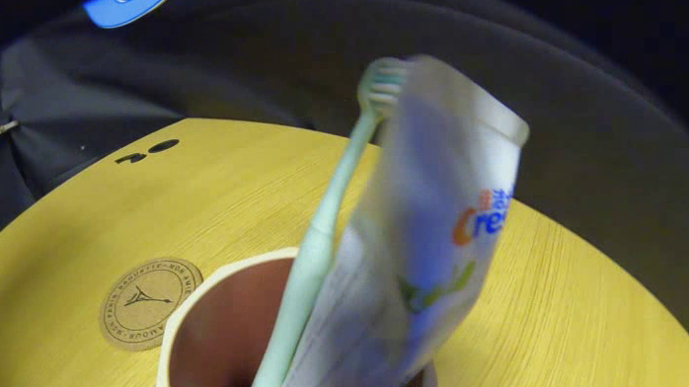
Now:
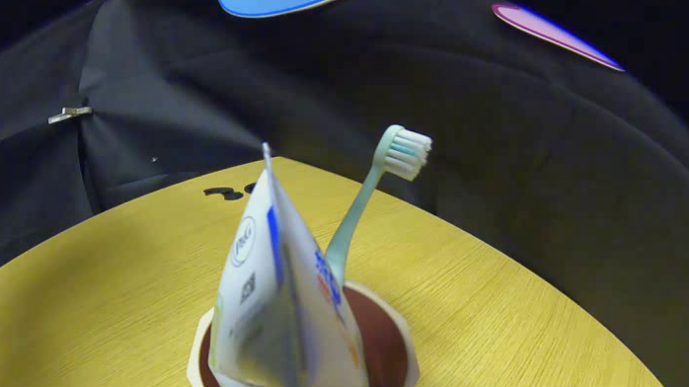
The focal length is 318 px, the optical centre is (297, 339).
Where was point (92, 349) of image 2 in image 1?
[37, 295]
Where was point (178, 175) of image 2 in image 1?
[103, 154]
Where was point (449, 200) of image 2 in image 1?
[321, 118]
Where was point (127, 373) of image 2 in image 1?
[58, 301]
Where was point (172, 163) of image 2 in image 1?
[99, 146]
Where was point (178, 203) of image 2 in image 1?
[100, 178]
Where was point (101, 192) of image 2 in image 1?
[43, 187]
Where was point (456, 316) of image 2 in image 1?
[309, 202]
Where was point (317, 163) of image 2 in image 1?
[215, 116]
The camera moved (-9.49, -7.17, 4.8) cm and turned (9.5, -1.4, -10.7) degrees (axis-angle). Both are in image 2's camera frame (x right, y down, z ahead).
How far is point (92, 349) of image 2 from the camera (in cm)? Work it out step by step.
Same point in image 1: (37, 295)
Lens distortion: too large to triangulate
Depth by eye ~ 22.7 cm
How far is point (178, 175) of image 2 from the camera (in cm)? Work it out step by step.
Same point in image 1: (103, 154)
Lens distortion: too large to triangulate
Depth by eye ~ 65.1 cm
